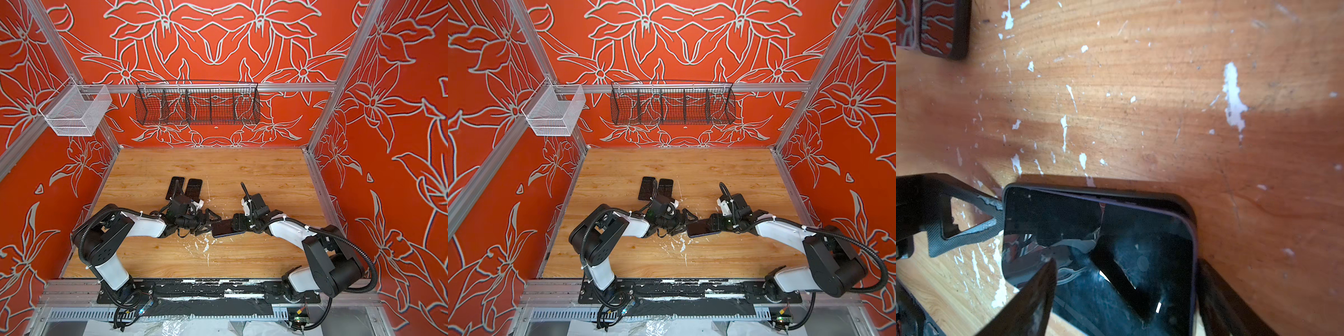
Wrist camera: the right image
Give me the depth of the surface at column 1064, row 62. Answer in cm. 12.7cm
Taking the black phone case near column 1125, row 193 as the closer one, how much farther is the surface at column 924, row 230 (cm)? 5.6cm
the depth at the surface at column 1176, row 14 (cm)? 9.1cm
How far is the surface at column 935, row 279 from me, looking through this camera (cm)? 26.4cm
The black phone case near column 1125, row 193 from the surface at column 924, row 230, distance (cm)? 18.0cm
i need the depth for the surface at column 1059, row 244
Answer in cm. 12.5cm
